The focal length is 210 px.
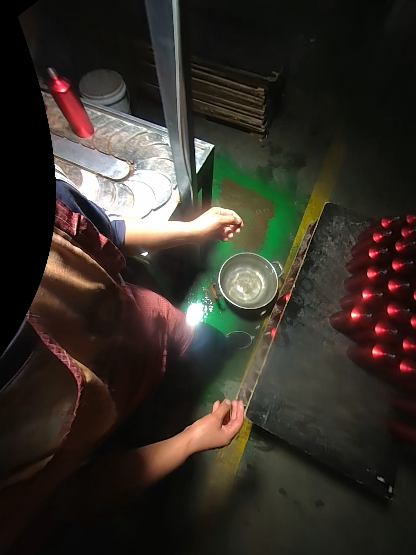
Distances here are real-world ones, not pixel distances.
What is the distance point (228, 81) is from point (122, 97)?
78.2 centimetres

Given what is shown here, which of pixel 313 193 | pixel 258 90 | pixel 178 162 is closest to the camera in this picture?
pixel 178 162

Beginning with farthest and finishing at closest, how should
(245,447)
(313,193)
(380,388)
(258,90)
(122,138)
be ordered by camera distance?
(313,193), (258,90), (245,447), (380,388), (122,138)

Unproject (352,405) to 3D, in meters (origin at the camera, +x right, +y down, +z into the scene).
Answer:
(0.596, 0.529, 0.881)

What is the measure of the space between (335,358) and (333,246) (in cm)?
56.8

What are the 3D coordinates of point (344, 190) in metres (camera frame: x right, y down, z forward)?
(1.017, -0.648, 1.595)

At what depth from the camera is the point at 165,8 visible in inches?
12.46

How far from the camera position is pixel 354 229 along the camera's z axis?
3.854 feet

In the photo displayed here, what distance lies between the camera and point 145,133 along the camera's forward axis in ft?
2.849

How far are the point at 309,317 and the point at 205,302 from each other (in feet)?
1.986

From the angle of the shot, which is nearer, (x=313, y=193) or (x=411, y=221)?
(x=411, y=221)

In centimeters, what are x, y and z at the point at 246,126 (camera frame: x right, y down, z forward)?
(30.3, -117.2, 166.4)

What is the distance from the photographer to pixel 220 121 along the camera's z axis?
5.581ft

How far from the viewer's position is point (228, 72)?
1.344m

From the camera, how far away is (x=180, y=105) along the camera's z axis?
1.474ft

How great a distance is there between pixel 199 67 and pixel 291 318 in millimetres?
1647

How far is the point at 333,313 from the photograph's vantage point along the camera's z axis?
40.04 inches

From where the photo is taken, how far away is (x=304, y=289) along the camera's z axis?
106.7 centimetres

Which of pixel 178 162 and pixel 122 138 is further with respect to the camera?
pixel 122 138

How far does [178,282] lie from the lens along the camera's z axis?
4.426 feet

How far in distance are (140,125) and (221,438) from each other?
1.094 meters

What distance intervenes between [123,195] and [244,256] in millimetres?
763

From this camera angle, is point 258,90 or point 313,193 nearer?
point 258,90
